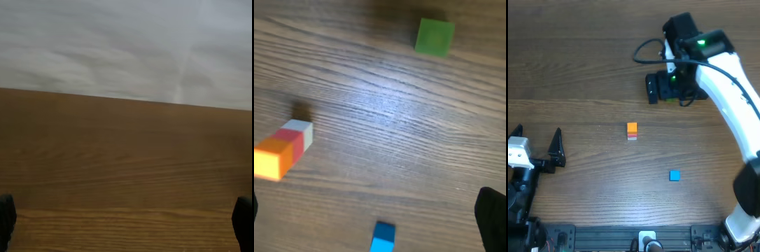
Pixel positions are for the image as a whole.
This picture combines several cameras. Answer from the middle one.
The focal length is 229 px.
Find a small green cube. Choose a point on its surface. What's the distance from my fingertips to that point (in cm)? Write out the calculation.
Where the fingertips would meet: pixel (366, 196), depth ≈ 9.8 cm
Small green cube: pixel (434, 36), depth ≈ 18.9 cm
Forward = object depth - fingertip depth = 18.9 - 9.8 = 9.1 cm
Right of the fingertips ≈ 5.7 cm
Down from the fingertips ≈ -10.5 cm
Straight-line distance = sqrt(forward^2 + right^2 + down^2) = sqrt(9.1^2 + 5.7^2 + (-10.5)^2) = 15.0 cm
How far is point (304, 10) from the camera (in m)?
0.221
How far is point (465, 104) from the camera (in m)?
0.227
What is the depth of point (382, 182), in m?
0.275
